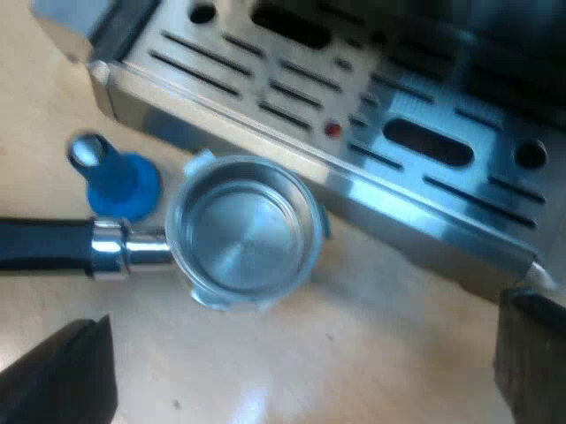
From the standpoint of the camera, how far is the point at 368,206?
12.56 inches

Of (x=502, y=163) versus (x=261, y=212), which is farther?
(x=502, y=163)

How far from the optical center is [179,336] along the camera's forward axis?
1.161ft

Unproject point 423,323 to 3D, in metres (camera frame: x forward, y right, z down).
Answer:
(0.349, 0.085, 0.066)

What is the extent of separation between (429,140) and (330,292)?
117 mm

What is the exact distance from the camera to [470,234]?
1.003ft

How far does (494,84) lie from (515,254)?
106 millimetres

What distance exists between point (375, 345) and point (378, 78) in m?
0.169

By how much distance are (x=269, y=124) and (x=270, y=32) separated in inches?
2.52

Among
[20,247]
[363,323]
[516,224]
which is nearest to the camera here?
[20,247]

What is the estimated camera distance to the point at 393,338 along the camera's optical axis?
34.7 cm

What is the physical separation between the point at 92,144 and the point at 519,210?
249mm

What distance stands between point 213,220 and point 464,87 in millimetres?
178

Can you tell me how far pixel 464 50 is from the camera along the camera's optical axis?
33.6 cm

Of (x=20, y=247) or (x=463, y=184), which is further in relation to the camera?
(x=463, y=184)

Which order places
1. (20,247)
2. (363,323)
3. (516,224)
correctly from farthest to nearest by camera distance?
(363,323)
(516,224)
(20,247)

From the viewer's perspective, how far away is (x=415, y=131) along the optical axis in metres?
0.328

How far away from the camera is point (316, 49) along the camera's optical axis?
13.57 inches

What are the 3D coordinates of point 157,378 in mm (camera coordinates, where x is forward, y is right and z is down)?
(346, -85, 100)

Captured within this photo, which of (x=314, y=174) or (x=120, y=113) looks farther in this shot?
(x=120, y=113)

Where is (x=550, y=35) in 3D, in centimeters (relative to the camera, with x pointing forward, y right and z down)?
(31.0, 14.8, -10.6)

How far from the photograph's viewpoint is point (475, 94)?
32.9 centimetres

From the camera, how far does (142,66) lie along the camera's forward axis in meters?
0.348
